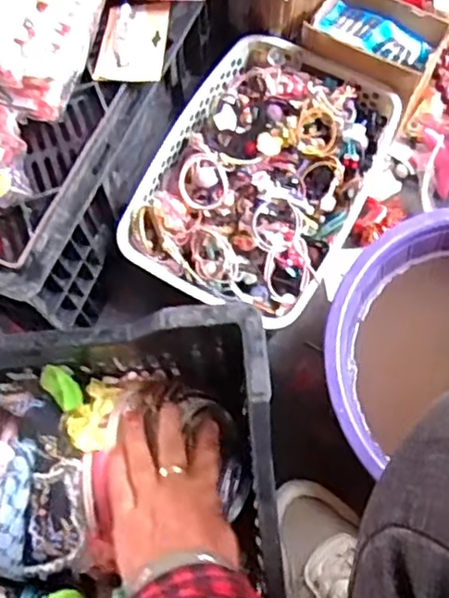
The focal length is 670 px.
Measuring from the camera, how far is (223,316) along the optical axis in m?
0.46

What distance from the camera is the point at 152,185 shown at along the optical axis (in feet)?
2.22

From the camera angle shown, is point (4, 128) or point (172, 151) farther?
point (172, 151)

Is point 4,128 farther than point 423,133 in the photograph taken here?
No

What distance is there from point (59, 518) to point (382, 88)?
0.51m

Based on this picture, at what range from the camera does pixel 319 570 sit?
1.928ft

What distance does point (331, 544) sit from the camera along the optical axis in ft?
1.95

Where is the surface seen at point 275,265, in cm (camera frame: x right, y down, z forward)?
(4.8, -3.3, 62.8)

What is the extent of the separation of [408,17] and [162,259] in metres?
0.38

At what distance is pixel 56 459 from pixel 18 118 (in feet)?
0.89

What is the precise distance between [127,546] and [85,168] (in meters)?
0.30

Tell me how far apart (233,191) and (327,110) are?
5.20 inches

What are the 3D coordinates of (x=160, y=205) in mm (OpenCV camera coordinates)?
(-62, -92, 652)

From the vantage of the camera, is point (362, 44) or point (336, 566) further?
point (362, 44)

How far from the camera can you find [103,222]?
2.147 ft

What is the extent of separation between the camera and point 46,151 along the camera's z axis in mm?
580

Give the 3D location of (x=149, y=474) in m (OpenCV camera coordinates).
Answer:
(-0.054, 0.126, 0.506)

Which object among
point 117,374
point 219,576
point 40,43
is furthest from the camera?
point 117,374

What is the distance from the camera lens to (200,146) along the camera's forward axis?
655 millimetres

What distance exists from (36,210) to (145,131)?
0.15m

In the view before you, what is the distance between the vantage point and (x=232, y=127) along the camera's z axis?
687 mm

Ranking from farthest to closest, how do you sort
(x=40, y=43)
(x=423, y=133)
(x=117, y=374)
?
(x=423, y=133) → (x=117, y=374) → (x=40, y=43)

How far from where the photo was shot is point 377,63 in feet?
2.18
